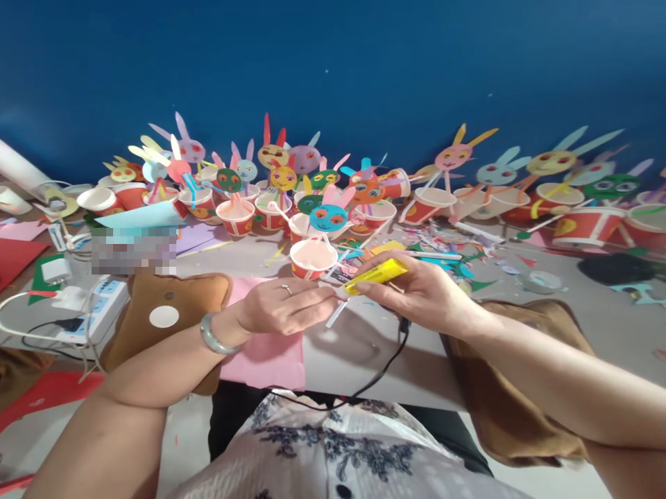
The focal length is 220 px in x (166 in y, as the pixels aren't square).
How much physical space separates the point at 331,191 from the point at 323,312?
0.219 metres

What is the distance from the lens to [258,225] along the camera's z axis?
0.460 meters

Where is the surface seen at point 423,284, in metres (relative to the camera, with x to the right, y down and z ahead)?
(0.074, 0.041, 0.232)

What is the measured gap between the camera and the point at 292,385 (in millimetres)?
294

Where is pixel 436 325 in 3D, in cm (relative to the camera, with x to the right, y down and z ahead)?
(8.3, 8.7, 23.3)

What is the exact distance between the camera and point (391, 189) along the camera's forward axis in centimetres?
48.7

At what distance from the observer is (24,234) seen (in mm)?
311

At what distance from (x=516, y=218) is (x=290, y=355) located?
0.614 meters

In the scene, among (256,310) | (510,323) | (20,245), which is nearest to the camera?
(256,310)

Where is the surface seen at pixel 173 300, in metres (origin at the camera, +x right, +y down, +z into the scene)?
(-0.219, 0.097, 0.259)

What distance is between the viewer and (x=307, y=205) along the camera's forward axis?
37.3 centimetres

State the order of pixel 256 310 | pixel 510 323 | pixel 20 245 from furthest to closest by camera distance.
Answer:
1. pixel 20 245
2. pixel 510 323
3. pixel 256 310

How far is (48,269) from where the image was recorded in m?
0.270

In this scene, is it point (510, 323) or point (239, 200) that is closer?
point (510, 323)

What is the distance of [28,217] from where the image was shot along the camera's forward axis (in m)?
0.338

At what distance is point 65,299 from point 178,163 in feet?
1.107

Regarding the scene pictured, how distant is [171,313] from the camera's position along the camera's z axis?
9.88 inches

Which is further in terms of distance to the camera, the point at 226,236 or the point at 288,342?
the point at 226,236

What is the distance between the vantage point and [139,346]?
0.239 meters

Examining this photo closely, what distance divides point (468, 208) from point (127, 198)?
72.2cm

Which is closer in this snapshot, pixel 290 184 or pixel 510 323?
pixel 510 323

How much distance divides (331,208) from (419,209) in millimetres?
256

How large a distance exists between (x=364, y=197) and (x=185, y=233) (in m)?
0.370
